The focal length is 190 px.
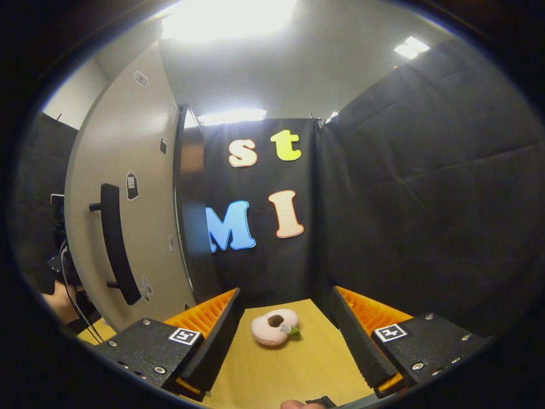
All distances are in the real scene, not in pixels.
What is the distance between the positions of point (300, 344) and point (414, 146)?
2.909 ft

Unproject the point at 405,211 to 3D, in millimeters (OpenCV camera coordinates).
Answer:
(491, 27, 543)

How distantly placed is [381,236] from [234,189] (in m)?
0.816

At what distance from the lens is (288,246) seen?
0.963m

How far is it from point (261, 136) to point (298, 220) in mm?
685

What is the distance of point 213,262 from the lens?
68.5 centimetres

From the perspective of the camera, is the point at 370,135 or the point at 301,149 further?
the point at 301,149

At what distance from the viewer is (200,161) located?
2.202 feet

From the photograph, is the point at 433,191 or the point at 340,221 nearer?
the point at 433,191

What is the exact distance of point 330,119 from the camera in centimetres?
104.3

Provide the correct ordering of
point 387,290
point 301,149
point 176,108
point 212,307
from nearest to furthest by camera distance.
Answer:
1. point 212,307
2. point 176,108
3. point 387,290
4. point 301,149

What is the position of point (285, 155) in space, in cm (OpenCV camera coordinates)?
(8.3, -35.8, 112.9)

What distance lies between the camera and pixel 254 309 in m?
0.709

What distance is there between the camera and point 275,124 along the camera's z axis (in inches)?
47.32

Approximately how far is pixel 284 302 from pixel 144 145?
1.008 meters

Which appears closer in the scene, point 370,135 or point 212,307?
point 212,307

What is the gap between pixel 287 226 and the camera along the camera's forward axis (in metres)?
0.992

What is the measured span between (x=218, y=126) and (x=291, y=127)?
527 millimetres

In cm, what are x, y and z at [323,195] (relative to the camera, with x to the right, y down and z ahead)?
(29.8, -6.3, 102.7)

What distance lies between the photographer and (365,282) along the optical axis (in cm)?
72.2

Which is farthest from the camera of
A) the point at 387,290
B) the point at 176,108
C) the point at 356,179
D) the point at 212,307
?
the point at 356,179

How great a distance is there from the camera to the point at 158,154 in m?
0.329

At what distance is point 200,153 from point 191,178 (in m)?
0.209
